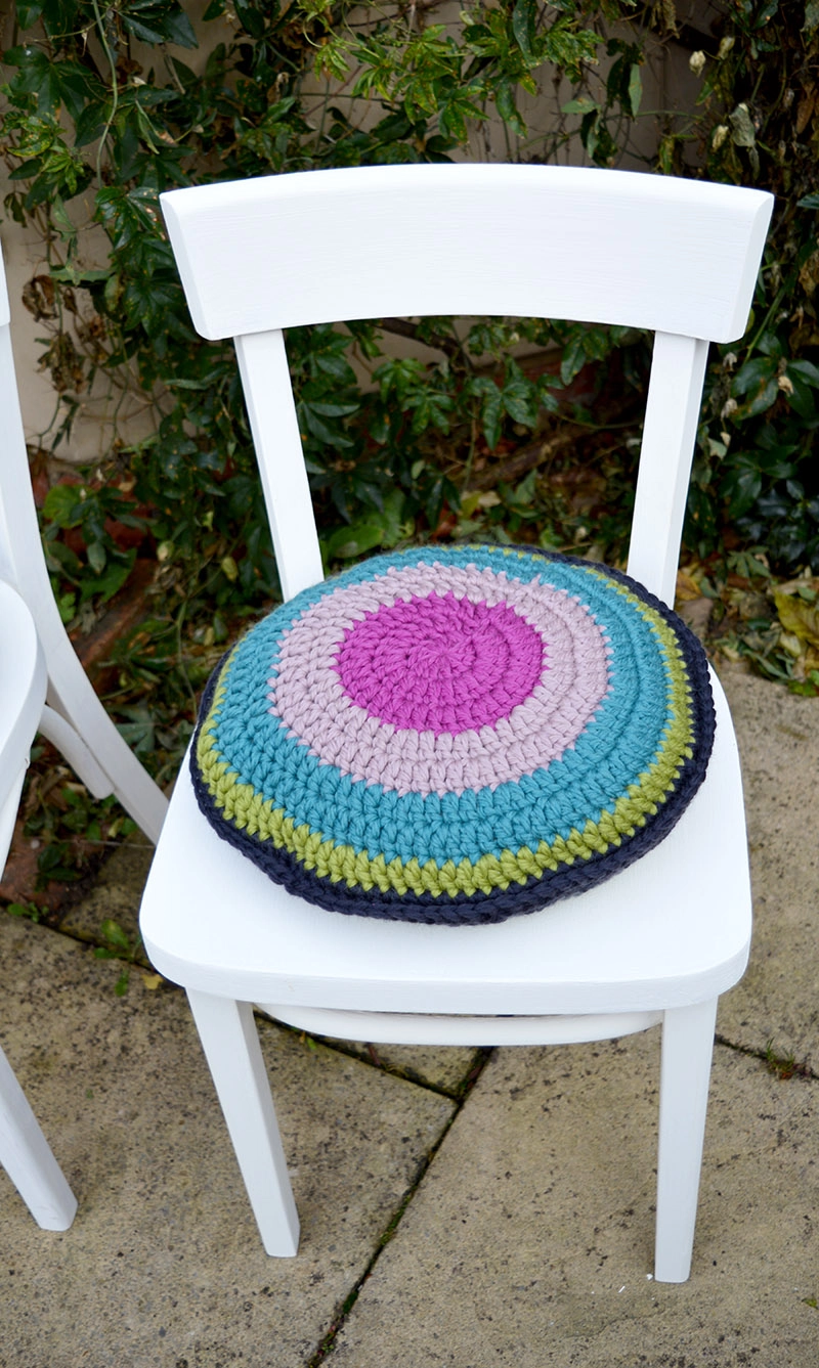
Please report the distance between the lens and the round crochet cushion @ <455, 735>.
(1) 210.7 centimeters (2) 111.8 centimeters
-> (2) 111.8 centimeters
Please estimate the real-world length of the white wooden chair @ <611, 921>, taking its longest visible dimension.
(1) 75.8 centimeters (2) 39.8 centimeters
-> (1) 75.8 centimeters
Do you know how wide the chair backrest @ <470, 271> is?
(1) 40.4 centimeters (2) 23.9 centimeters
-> (1) 40.4 centimeters
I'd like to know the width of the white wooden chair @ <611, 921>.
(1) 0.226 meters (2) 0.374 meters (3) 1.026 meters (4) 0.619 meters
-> (2) 0.374 meters
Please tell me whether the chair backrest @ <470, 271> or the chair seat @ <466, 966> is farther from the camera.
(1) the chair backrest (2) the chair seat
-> (1) the chair backrest
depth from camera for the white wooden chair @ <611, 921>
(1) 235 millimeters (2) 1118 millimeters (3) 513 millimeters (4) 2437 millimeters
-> (2) 1118 millimeters
